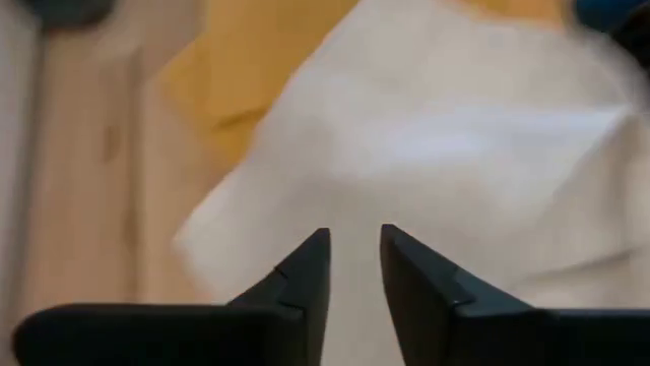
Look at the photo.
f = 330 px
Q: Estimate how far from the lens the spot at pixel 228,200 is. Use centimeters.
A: That's 21.6 cm.
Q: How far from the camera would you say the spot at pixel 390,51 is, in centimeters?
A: Around 28.0 cm.
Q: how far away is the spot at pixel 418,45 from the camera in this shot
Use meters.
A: 0.284 m from the camera.
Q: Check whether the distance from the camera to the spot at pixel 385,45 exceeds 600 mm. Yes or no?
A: No
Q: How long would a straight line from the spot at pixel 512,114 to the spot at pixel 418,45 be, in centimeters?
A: About 9.7 cm, straight-line.
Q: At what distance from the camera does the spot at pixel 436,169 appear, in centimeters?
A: Somewhere near 23.7 cm.
